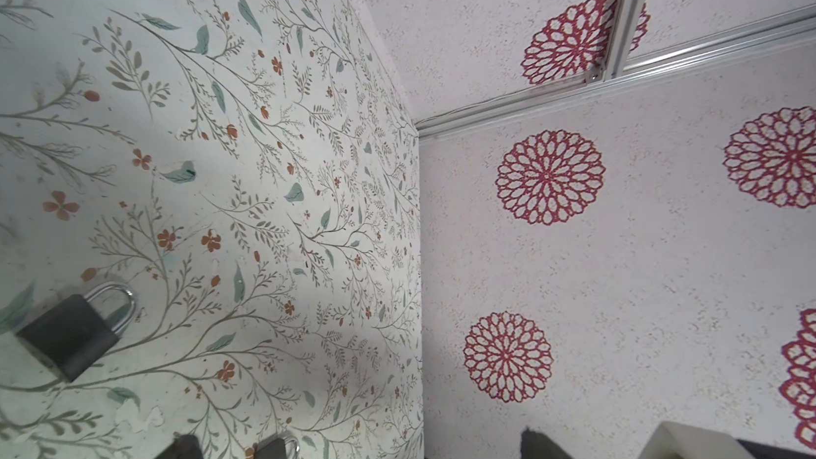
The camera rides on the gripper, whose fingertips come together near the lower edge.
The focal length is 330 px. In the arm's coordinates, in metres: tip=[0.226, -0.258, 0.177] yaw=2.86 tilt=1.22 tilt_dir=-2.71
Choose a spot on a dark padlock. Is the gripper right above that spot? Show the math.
Dark padlock: at (69, 335)
Spot straight below the gripper: (54, 401)
Offset right in the picture ~ -0.004 m
Offset up in the picture ~ 0.030 m
Picture right, in the arm's axes = (cos(yaw), sin(yaw)) = (cos(2.86), sin(2.86)) = (-0.961, 0.278)
Picture up, in the arm's axes = (-sin(yaw), cos(yaw)) = (-0.278, -0.961)
Move = offset right * picture right + offset up * picture up = -0.004 * (-0.961, 0.278) + 0.030 * (-0.278, -0.961) = (-0.004, -0.030) m
Target = tip + move = (0.226, -0.258) + (-0.004, -0.030) = (0.222, -0.288) m
Length of the move = sqrt((-0.004)**2 + (-0.030)**2) = 0.030 m
Lined up (within 0.02 m)? 0.030 >= 0.02, so no
